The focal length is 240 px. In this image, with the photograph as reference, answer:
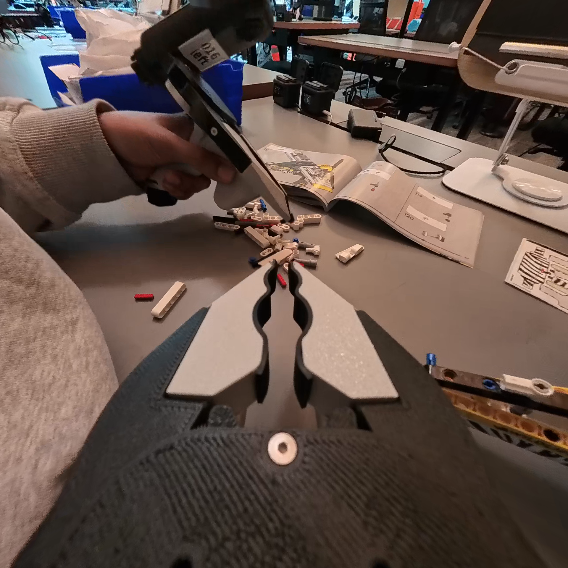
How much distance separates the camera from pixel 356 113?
0.538m

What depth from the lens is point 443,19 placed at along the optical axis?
5.894 ft

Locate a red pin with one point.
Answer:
(280,280)

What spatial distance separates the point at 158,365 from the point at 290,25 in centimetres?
262.0

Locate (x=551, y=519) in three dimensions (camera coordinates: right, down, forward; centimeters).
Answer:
(14.6, 12.8, 13.0)

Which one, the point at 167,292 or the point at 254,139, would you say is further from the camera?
the point at 254,139

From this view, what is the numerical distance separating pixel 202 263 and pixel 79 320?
11.4cm

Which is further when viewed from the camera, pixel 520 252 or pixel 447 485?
pixel 520 252

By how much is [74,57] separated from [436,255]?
0.693 m

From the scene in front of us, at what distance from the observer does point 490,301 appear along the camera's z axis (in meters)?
0.229

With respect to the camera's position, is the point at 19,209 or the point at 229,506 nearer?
the point at 229,506

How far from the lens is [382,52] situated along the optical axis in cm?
142.9

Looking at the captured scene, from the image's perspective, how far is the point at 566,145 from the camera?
1.365 metres

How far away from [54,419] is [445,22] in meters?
2.947

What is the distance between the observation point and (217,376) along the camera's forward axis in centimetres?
6.9

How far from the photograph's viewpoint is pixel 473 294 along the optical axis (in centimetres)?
23.4

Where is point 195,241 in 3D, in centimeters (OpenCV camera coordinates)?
(-10.1, -4.8, 27.0)

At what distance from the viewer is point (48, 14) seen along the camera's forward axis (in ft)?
5.199

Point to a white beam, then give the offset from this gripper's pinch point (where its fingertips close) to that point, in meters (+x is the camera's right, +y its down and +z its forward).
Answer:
[168,299], offset (-0.101, 0.028, 0.055)
